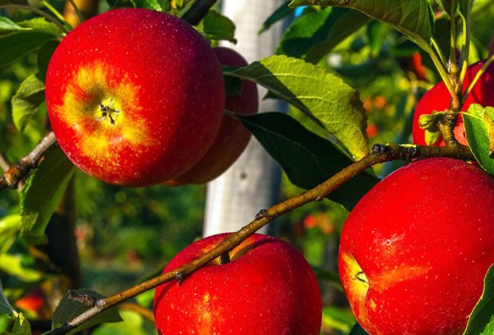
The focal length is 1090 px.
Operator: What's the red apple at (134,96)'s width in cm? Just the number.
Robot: 7.6
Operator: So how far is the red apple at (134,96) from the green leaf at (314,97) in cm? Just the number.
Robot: 8.9
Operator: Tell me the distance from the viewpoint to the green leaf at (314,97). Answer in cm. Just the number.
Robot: 49.8
